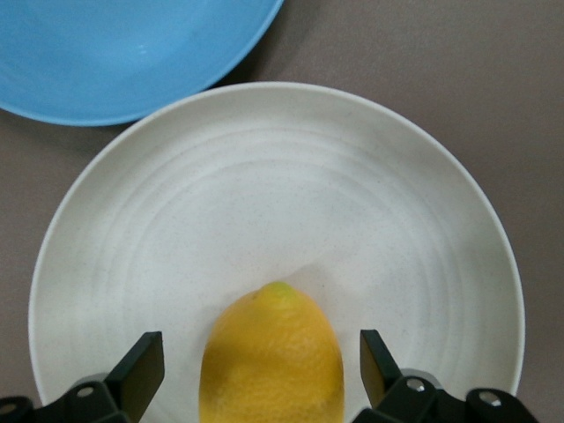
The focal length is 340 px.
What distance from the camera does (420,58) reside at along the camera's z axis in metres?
0.18

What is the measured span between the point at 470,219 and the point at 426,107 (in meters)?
0.06

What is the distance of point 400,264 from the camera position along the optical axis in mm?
170

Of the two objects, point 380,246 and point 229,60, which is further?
point 380,246

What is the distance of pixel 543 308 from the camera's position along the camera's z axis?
0.18m

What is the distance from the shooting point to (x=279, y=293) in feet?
0.46

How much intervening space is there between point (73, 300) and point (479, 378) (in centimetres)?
19.6

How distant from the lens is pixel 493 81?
0.577 ft

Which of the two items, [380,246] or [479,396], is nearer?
[479,396]

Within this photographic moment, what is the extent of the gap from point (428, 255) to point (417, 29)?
116 millimetres

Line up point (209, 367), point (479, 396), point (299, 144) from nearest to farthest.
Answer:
point (479, 396) < point (209, 367) < point (299, 144)

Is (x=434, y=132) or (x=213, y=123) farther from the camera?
(x=434, y=132)

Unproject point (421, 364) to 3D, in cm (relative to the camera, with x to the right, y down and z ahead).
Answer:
(7.0, 7.7, 17.2)

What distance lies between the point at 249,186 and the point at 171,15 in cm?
9.4

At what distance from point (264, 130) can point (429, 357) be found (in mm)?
139

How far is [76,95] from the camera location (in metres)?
0.16

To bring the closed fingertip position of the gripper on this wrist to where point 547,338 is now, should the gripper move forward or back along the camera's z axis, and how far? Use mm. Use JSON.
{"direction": "forward", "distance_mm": 20}

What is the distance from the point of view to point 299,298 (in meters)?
0.14

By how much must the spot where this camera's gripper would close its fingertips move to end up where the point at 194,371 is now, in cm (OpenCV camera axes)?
(-3.7, 2.4, 1.5)

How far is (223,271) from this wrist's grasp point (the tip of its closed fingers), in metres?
0.04

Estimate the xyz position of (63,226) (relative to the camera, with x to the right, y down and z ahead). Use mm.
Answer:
(-96, 6, 147)

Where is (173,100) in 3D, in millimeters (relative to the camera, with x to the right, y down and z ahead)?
(-48, -49, 148)

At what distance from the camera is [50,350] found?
5.98 inches

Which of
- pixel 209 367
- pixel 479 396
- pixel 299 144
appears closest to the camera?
pixel 479 396

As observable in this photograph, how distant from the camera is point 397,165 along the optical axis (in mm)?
161

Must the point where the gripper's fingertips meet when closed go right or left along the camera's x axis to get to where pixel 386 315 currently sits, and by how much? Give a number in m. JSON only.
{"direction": "right", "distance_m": 0.063}

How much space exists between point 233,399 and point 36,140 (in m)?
0.17
